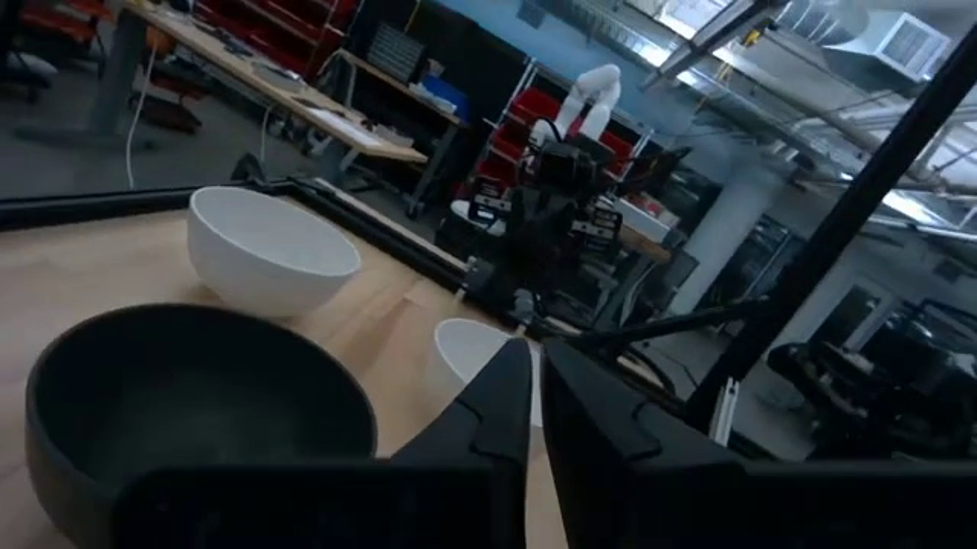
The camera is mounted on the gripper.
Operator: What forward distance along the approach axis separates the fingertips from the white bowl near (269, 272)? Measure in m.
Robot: 0.259 m.
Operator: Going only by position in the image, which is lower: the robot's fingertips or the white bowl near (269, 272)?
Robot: The robot's fingertips.
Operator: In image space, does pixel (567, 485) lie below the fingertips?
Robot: Yes.
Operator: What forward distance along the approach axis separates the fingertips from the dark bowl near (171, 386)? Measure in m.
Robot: 0.134 m.
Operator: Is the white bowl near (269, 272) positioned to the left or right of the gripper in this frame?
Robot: Left.
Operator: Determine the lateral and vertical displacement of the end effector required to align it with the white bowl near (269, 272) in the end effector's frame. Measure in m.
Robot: 0.182 m left, 0.068 m down.
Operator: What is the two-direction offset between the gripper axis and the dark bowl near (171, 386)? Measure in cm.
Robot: 18.5 cm left, 9.1 cm down.
